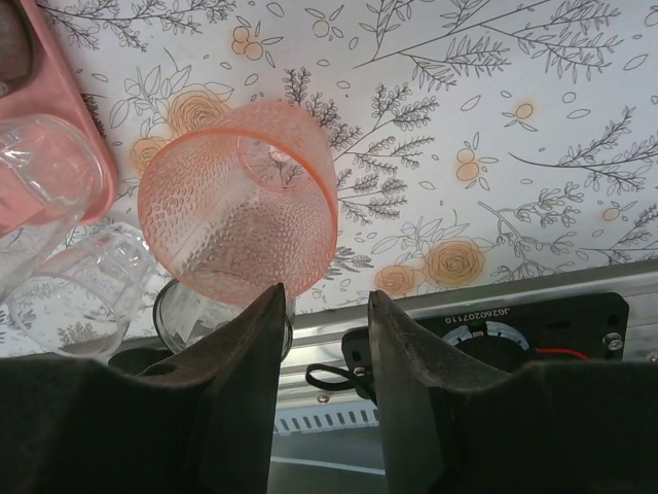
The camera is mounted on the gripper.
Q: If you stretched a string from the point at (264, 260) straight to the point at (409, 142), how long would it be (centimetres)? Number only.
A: 10.7
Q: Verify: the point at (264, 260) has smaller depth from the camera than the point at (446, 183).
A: Yes
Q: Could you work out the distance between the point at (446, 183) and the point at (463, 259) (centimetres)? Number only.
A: 5.7
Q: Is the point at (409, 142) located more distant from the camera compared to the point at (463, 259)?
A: No
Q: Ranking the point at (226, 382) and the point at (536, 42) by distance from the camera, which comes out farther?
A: point at (536, 42)
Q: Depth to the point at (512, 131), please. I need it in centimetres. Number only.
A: 22.2
